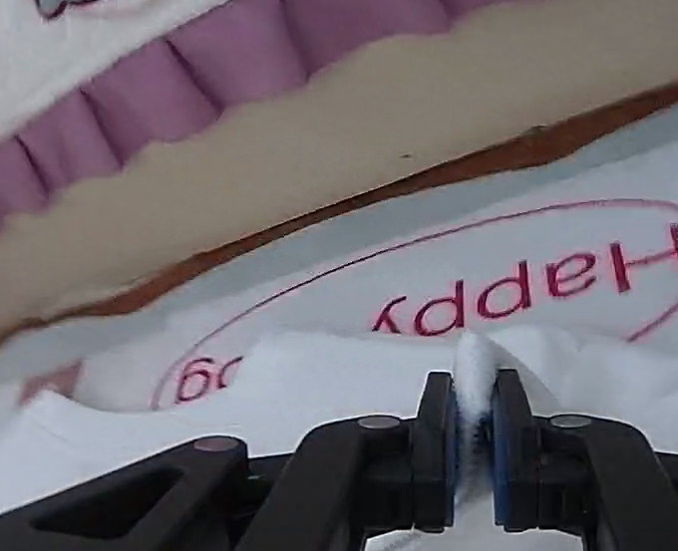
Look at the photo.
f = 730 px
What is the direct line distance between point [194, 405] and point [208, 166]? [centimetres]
Around 11.5 cm
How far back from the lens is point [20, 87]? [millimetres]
Around 341 mm
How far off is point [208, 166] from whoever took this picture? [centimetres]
Around 36.6 cm
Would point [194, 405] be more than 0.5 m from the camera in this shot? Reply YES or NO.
NO
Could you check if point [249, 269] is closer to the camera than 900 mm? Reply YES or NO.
YES
